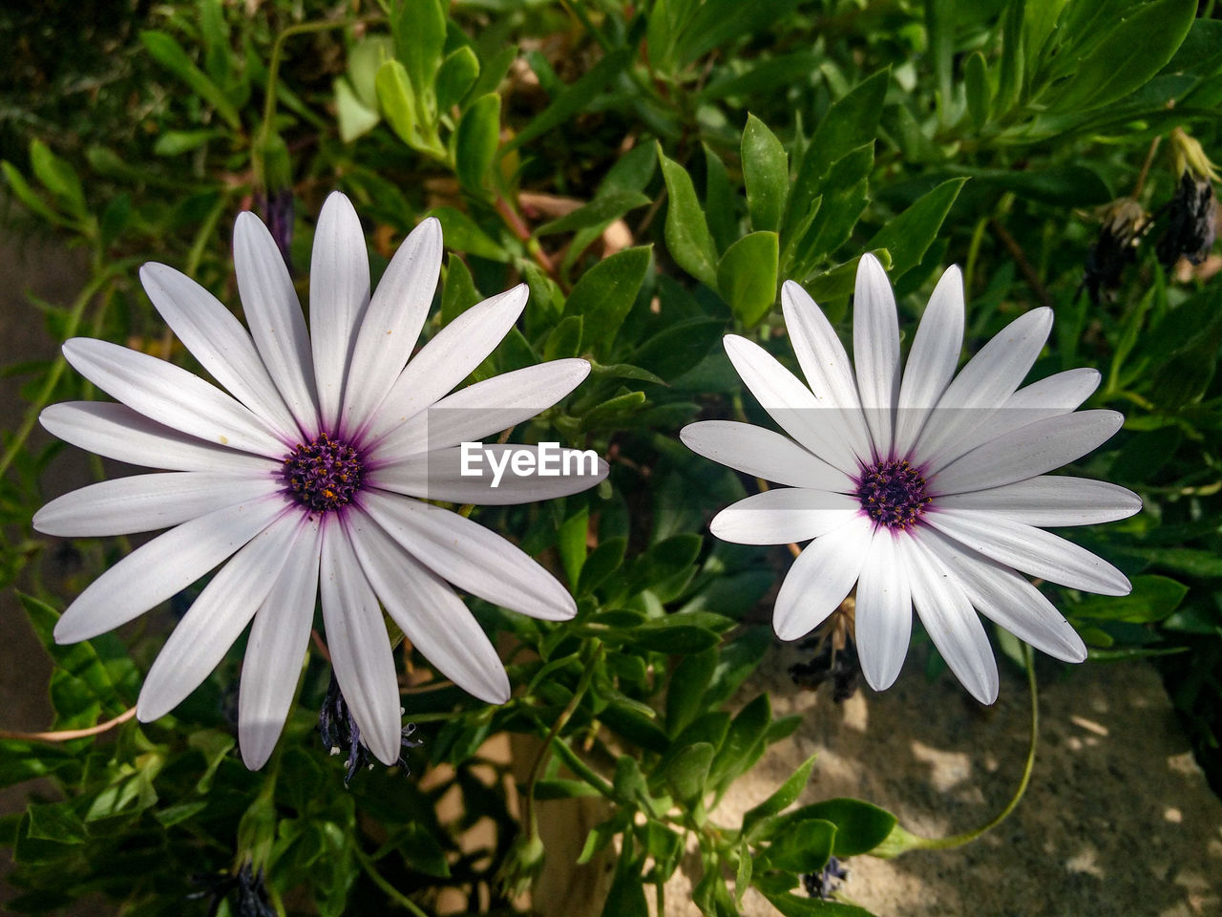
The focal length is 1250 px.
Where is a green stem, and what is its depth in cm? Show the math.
Position in the image: (963, 839)
Edge pixels: (893, 856), (1039, 693)
Size in the image = √((1039 − 893)² + (856 − 693)²) = 219 px
Real size ≈ 3.4 cm
Depth = focal length × real size / size in the image = 1250 × 3.4 / 219 = 19.4 cm
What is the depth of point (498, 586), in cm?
14.8
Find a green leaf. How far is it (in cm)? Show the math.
Position in the image: (838, 138)
Edge pixels: (786, 231), (886, 70)
Size in the image = √((886 − 786)² + (231 − 70)²) = 190 px
Real size ≈ 2.9 cm
Depth = focal length × real size / size in the image = 1250 × 2.9 / 190 = 19.1 cm
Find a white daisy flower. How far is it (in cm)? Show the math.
Position in the image: (308, 477)
Edge pixels: (157, 716), (435, 223)
Size in the image = √((435 − 157)² + (716 − 223)²) = 566 px
Real size ≈ 7.1 cm
Depth = focal length × real size / size in the image = 1250 × 7.1 / 566 = 15.7 cm
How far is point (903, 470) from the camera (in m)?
0.171
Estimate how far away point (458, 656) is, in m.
0.148
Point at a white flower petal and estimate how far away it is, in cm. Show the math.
Position in the image: (279, 650)
Edge pixels: (247, 764), (315, 518)
Size in the image = √((315 − 247)² + (764 − 518)²) = 255 px
Real size ≈ 3.1 cm
Depth = focal length × real size / size in the image = 1250 × 3.1 / 255 = 15.2 cm
